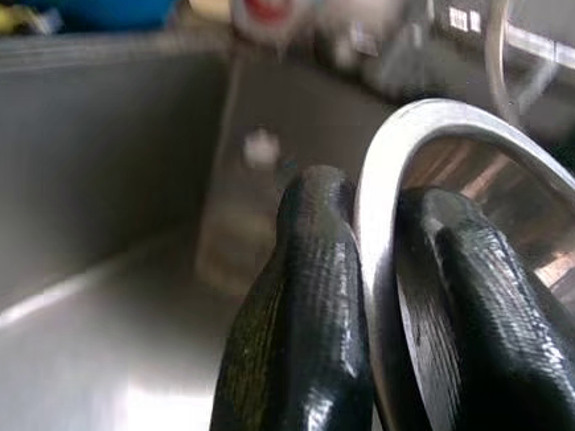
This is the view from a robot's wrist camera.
Q1. When you look at this photo, can you tell me which of the two, the spot at x=176, y=37 or the spot at x=298, y=193, is positioned farther away from the camera that took it?
A1. spot at x=176, y=37

Q2. How far would I have to move to get from the spot at x=118, y=101 to the spot at x=298, y=193 in a straight line? Use centimetres. Just the number.
A2. 38.2

Q3. Is the spot at x=42, y=376 nearer to the camera than the spot at x=172, y=225, or the other way round?
A3. spot at x=42, y=376

Q4. How far would I have to move to get from the spot at x=172, y=225 to the spot at x=176, y=37 in a straight line? Use centimetres. Just the number.
A4. 20.5

Q5. Is the spot at x=81, y=311 out past 20 centimeters from the camera? Yes or no?
A5. Yes

